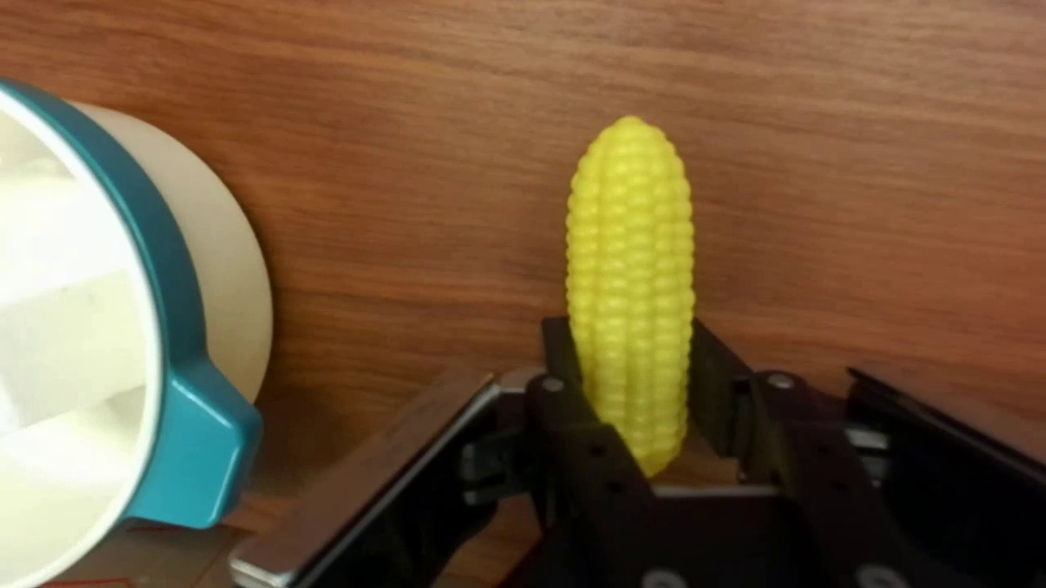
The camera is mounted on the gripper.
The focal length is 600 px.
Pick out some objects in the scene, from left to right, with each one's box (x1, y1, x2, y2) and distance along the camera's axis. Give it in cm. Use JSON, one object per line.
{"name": "white and teal container", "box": [0, 80, 272, 588], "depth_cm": 16.2}
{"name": "white block", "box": [0, 272, 146, 437], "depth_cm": 14.9}

